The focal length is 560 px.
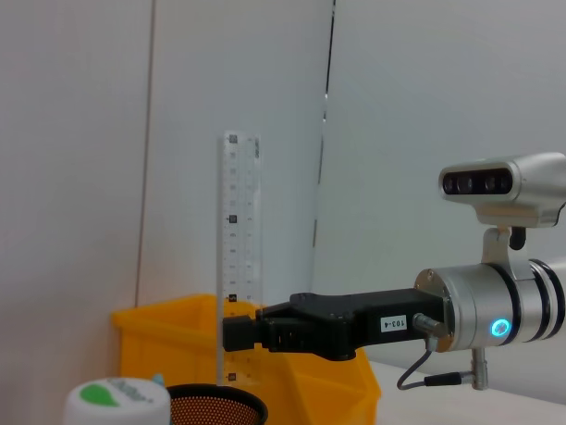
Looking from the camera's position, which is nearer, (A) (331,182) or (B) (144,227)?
(B) (144,227)

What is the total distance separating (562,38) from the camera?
742mm

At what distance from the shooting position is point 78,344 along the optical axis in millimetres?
488

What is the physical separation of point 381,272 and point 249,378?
46.4cm

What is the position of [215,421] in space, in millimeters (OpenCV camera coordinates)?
(-48, 147, 396)

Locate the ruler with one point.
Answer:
(239,260)

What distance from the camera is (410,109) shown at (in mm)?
831

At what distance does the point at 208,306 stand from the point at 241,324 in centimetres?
22.3

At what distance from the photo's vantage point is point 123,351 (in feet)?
1.70

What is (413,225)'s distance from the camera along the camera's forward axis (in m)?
0.84

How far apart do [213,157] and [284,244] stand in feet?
0.75

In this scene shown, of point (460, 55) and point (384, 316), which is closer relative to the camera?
point (384, 316)

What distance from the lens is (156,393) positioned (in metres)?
0.18

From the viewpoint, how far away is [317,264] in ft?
3.00

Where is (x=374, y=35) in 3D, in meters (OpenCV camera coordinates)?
(0.135, -0.263, 0.848)

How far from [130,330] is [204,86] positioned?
10.51 inches

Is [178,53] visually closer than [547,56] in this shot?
Yes

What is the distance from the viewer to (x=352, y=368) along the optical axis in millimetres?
545
